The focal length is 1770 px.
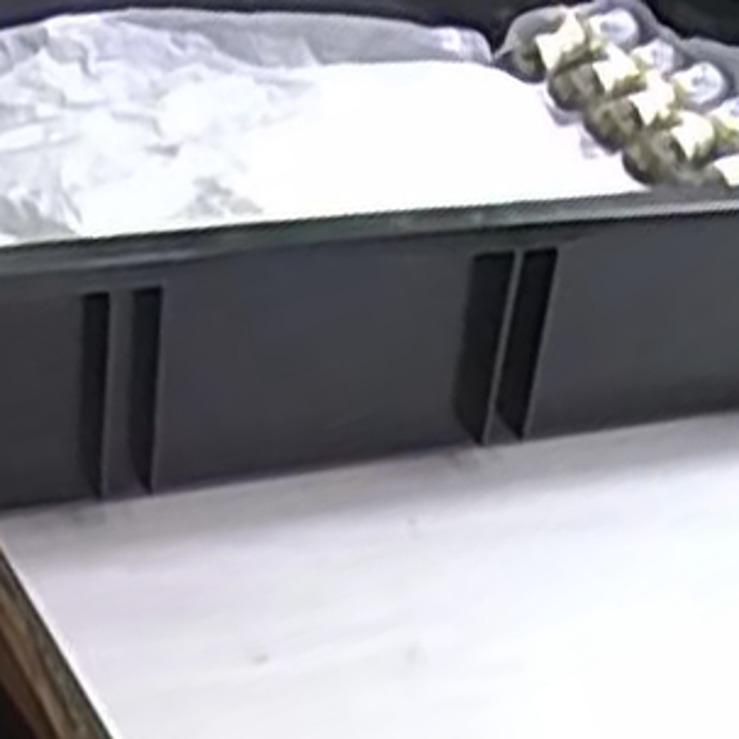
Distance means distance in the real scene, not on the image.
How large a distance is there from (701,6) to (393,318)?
1.155 ft

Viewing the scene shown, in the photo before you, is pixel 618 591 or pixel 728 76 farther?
pixel 728 76

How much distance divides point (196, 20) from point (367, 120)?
8.6cm

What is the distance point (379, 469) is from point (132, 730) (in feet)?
0.485

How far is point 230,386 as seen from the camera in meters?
0.529

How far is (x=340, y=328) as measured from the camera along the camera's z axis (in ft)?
1.729

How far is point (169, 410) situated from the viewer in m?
0.525

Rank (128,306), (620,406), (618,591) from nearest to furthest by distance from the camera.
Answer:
1. (128,306)
2. (618,591)
3. (620,406)

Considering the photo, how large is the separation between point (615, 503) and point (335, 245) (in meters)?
0.138

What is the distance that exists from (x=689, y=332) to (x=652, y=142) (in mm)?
163

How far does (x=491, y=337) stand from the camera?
55.4 cm

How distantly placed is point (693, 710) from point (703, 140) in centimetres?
30.8

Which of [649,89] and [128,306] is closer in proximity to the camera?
[128,306]

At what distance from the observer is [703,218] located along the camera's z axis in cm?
55.2

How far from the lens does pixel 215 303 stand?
0.500m

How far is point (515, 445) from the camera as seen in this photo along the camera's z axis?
1.943ft

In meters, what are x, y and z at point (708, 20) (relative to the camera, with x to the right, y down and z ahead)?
(0.154, -0.158, 0.798)

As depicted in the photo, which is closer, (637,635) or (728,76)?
(637,635)

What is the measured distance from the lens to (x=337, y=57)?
790 millimetres

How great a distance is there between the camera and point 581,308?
0.565 m

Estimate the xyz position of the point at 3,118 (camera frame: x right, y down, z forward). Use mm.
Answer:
(-141, -97, 688)

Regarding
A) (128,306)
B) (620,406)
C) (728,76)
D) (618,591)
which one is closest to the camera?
(128,306)

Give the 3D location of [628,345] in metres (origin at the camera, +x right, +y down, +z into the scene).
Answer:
(0.087, -0.008, 0.593)
